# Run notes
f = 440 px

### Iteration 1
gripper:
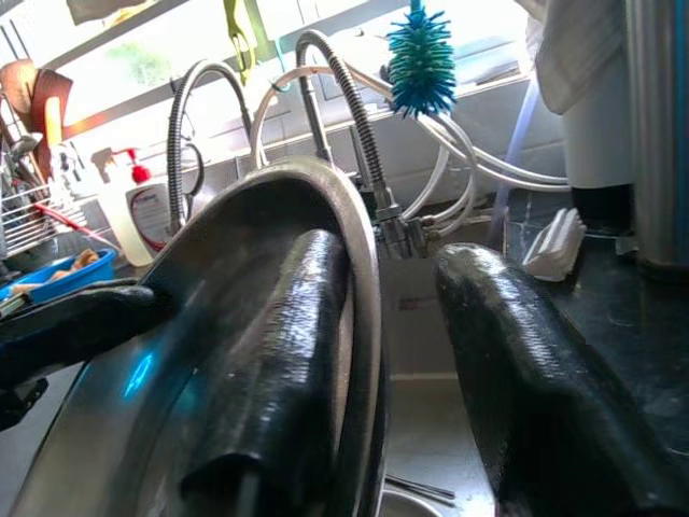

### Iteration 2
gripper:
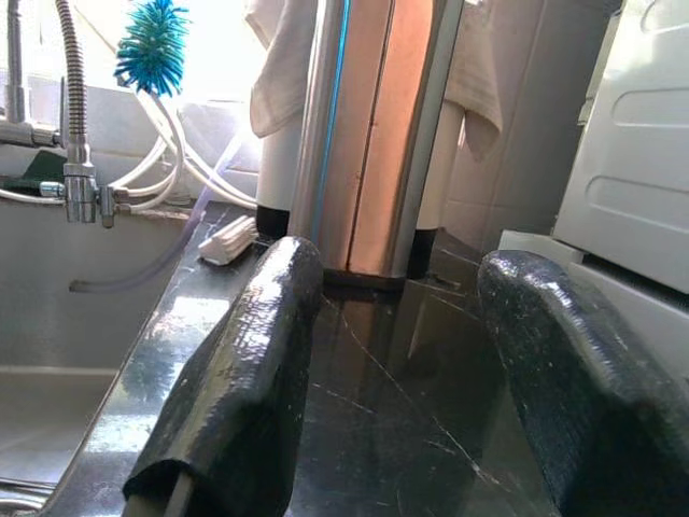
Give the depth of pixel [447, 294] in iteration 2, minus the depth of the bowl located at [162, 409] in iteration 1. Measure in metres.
0.164 m
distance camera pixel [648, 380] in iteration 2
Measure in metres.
approximately 0.056 m
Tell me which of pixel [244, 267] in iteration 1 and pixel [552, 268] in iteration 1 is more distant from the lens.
pixel [552, 268] in iteration 1
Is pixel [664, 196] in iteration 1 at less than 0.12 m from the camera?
no
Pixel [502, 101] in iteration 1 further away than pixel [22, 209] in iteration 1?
no
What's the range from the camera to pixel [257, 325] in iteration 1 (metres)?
approximately 0.067 m
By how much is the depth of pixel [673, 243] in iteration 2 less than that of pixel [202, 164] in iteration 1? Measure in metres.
0.253 m
